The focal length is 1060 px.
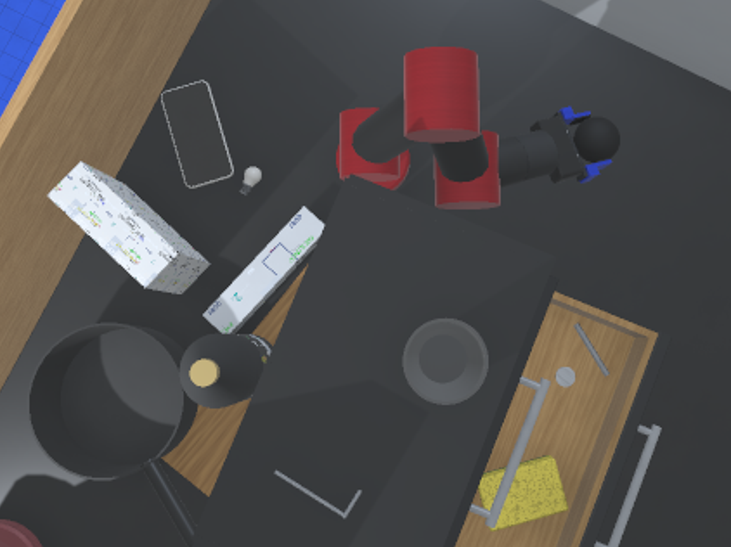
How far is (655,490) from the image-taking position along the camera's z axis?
1.478 m

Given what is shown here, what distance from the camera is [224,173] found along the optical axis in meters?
1.526

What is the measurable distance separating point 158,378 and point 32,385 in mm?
174

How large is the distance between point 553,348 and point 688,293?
341 mm

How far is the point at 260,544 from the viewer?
1.037m

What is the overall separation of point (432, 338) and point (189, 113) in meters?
0.660

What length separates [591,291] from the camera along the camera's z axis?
4.917 feet

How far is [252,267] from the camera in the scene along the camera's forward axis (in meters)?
1.484

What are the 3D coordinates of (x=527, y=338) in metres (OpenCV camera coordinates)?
(0.161, 0.065, 1.050)

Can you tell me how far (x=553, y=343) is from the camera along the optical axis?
1.256 meters

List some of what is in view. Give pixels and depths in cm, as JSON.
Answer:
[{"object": "sponge", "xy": [527, 492], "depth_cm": 120.9}, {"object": "bottle", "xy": [224, 367], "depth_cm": 123.3}, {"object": "phone", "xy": [196, 134], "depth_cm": 153.2}]

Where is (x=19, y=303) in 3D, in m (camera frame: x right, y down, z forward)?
(-0.563, 0.047, 1.786)

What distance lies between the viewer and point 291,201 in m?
1.527

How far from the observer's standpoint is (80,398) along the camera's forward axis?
1519 millimetres
